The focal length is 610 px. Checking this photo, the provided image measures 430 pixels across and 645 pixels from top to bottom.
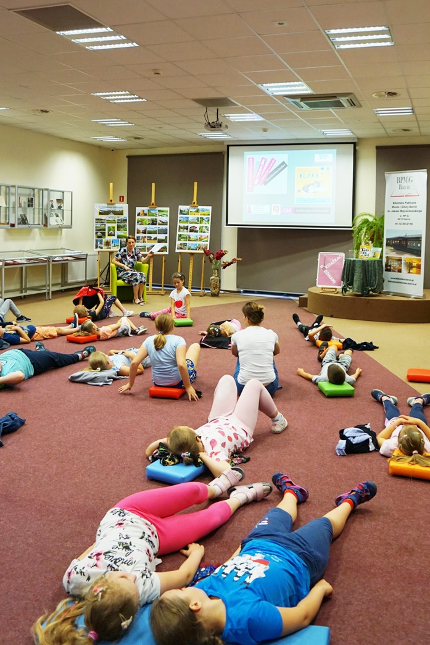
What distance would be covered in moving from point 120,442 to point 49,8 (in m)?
3.96

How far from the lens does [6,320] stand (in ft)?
33.1

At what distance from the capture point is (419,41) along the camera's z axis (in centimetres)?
620

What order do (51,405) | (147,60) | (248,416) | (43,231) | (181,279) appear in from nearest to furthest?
(248,416)
(51,405)
(147,60)
(181,279)
(43,231)

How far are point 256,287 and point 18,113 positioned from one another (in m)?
6.49

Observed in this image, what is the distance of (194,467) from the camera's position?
3.83m

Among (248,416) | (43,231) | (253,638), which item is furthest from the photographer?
(43,231)

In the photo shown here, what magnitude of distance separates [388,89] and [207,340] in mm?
4201

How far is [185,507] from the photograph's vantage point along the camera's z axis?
10.3ft

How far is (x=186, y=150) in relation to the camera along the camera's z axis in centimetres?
1476

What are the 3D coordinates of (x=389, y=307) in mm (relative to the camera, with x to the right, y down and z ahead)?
(2990, -254, 10506)

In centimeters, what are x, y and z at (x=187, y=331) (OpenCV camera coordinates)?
(-42, 13, 922)

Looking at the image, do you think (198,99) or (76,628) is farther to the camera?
(198,99)

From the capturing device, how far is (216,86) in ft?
27.8

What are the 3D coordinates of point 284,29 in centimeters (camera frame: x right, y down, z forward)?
(67, -283, 590)

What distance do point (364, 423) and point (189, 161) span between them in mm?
10956

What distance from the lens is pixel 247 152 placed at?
1380 centimetres

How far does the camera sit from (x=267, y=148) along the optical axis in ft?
44.5

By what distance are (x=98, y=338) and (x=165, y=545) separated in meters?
5.76

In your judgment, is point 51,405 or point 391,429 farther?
point 51,405

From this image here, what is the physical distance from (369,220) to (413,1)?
25.3 ft

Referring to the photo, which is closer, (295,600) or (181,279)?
(295,600)

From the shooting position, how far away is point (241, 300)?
1313cm
